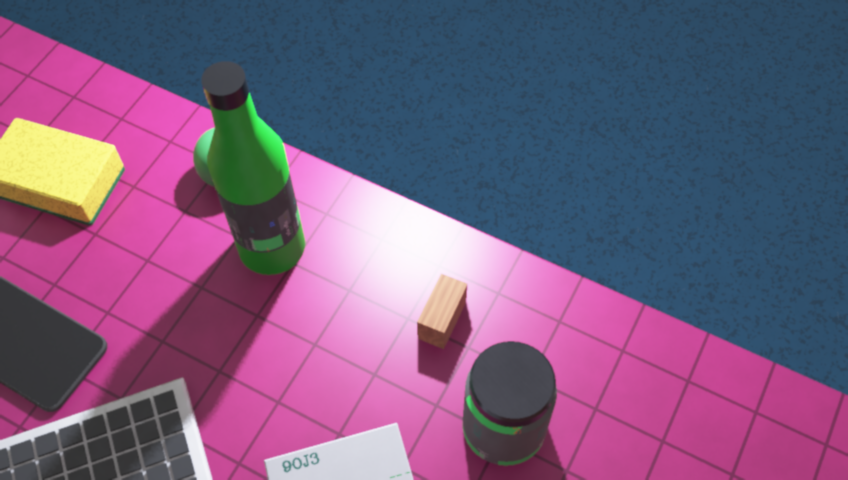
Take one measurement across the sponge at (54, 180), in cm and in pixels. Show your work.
True size ≈ 7.4 cm
Edges: (46, 212), (68, 133)
Size in the image = √((68 - 46)² + (212 - 133)²) = 82 px
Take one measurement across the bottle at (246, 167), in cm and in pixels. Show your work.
True size ≈ 5.7 cm
Edges: (213, 179), (285, 155)
Size in the image = √((285 - 213)² + (179 - 155)²) = 76 px
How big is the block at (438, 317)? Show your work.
True size ≈ 5.7 cm
Edges: (427, 342), (456, 279)
Size in the image = √((456 - 427)² + (342 - 279)²) = 69 px
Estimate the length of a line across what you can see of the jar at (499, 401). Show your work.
True size ≈ 6.5 cm
Edges: (464, 399), (554, 406)
Size in the image = √((554 - 464)² + (406 - 399)²) = 90 px
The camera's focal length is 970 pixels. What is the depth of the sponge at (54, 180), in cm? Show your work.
Distance = focal length × true size / size in the image = 970 × 7.4 / 82 = 87.5 cm
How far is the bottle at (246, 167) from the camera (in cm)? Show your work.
Distance = focal length × true size / size in the image = 970 × 5.7 / 76 = 72.8 cm
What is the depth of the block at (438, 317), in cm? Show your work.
Distance = focal length × true size / size in the image = 970 × 5.7 / 69 = 80.1 cm
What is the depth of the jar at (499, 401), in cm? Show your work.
Distance = focal length × true size / size in the image = 970 × 6.5 / 90 = 70.1 cm
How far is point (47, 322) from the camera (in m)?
0.82
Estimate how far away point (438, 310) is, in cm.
79.5
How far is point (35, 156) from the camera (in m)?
0.87
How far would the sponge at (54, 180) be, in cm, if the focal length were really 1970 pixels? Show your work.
Distance = focal length × true size / size in the image = 1970 × 7.4 / 82 = 177.8 cm
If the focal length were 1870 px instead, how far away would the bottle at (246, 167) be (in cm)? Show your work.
Distance = focal length × true size / size in the image = 1870 × 5.7 / 76 = 140.2 cm
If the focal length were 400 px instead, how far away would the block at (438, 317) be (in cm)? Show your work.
Distance = focal length × true size / size in the image = 400 × 5.7 / 69 = 33.0 cm
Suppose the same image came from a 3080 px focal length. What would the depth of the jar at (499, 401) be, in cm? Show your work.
Distance = focal length × true size / size in the image = 3080 × 6.5 / 90 = 222.4 cm
